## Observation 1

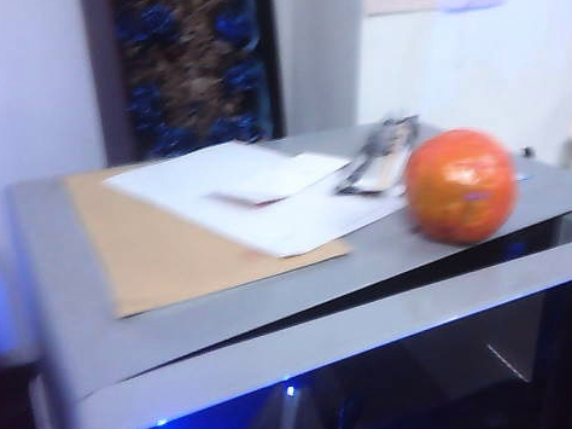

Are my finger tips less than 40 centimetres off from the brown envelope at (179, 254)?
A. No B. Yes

B

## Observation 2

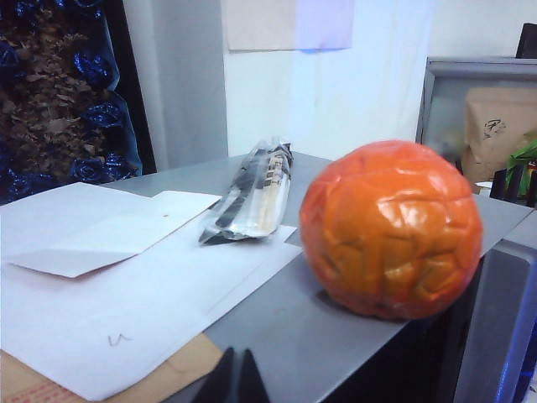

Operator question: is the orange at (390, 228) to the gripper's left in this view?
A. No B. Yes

A

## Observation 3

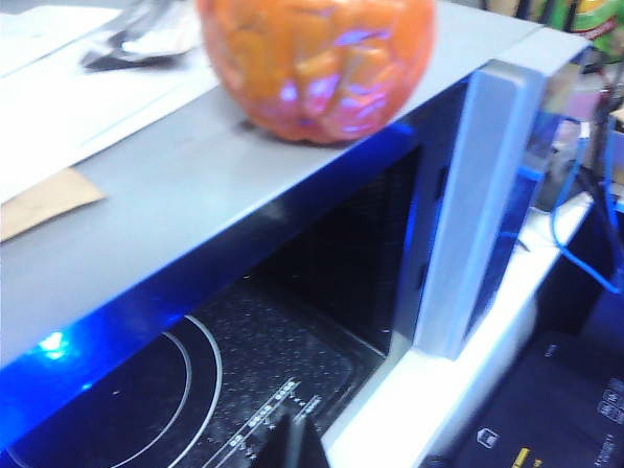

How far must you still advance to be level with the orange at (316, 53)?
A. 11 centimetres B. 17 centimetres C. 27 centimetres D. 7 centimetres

D

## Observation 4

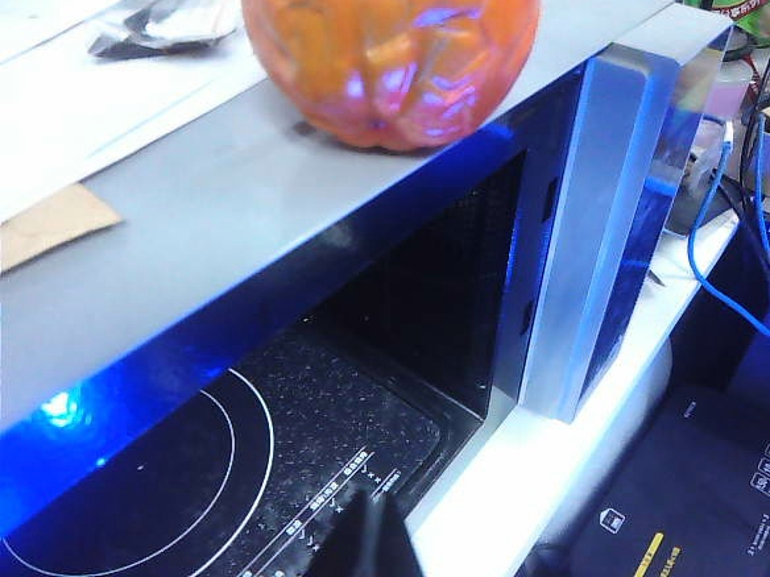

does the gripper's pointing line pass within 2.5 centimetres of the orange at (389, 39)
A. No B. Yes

A

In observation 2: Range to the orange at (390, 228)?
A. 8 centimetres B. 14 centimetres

B

